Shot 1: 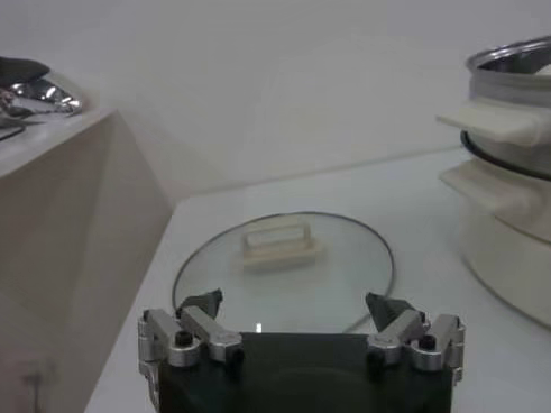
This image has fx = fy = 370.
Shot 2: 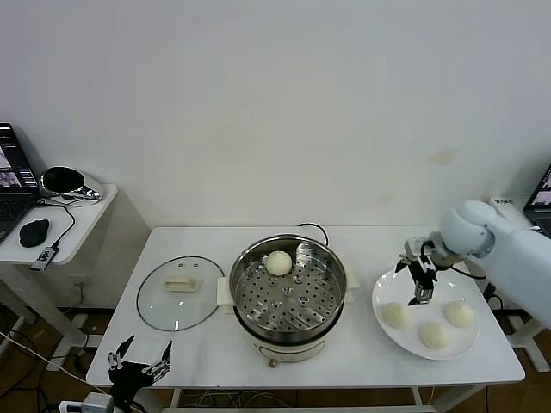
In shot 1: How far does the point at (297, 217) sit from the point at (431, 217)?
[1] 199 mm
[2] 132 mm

[1]

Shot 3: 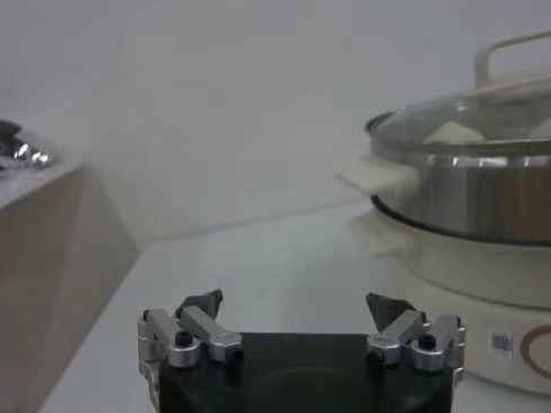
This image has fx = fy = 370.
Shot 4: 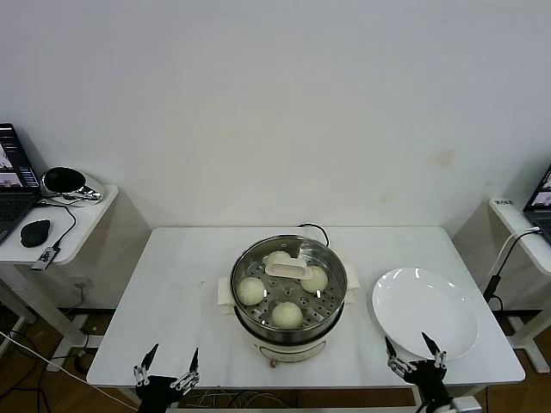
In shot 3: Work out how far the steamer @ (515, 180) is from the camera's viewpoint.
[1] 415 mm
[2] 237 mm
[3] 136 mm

[2]

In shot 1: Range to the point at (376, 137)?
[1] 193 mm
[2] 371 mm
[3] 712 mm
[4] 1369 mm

[3]

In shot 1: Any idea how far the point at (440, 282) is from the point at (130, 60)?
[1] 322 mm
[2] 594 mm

[2]

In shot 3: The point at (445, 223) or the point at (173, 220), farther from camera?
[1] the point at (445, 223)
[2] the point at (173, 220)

[2]

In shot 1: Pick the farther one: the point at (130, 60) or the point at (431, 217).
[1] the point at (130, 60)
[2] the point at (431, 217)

[1]

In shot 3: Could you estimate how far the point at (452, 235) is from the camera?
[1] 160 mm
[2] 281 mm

[2]

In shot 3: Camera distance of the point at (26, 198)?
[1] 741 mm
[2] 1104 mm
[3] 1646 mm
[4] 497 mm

[1]

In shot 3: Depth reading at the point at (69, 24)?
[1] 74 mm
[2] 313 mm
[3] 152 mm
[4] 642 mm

[4]

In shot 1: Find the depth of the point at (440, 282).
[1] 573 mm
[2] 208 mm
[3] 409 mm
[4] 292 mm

[3]

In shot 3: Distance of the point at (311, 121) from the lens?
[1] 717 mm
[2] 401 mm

[1]

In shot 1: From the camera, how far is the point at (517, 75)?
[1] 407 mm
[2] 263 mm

[2]

